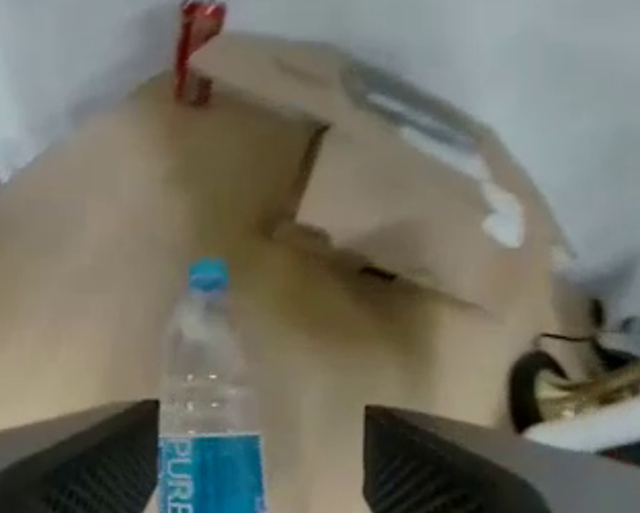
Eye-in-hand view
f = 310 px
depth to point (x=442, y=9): 0.308 m
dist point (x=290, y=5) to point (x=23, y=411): 0.457 m
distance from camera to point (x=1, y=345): 0.120 m
